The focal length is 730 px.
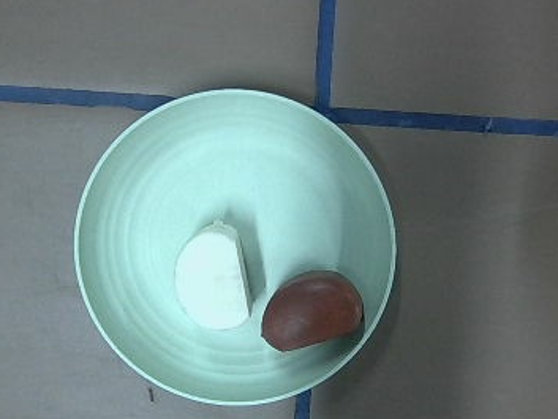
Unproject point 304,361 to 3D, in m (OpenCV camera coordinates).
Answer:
(0.017, 0.100, 0.480)

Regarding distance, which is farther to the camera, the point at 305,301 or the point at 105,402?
the point at 105,402

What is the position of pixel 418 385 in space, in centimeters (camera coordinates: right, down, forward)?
(9.5, 12.0, 49.6)

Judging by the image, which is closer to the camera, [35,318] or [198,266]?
[198,266]

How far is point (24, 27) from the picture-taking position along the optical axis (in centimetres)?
47.3

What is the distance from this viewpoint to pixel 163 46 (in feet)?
1.550

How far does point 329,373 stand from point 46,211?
21.4 centimetres

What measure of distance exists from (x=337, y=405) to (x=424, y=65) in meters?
0.234

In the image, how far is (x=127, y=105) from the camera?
0.478m

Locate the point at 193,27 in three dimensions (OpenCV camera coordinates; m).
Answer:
(-0.054, -0.116, 0.471)

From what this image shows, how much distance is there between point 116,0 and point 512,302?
0.325 m

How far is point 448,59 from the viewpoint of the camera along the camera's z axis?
18.47 inches

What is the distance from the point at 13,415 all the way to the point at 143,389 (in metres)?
0.091

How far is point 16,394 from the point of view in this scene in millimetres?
503

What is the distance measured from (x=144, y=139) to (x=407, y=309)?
20.5 centimetres

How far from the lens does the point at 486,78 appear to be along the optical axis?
0.470m

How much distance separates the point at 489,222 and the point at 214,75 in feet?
0.668

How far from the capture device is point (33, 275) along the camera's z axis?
0.493 meters

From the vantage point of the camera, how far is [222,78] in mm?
475

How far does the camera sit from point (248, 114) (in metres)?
0.463

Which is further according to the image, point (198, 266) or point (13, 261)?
point (13, 261)
